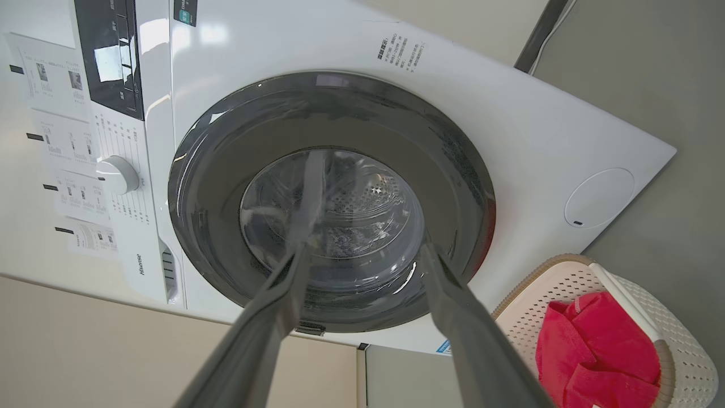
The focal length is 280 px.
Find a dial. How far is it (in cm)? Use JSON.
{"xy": [118, 175], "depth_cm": 36.7}
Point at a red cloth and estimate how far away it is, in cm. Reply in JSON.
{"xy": [601, 351], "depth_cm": 37.4}
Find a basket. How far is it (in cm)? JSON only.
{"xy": [566, 284], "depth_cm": 41.8}
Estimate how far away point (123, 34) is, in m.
0.293
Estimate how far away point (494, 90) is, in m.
0.322
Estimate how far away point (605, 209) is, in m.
0.416
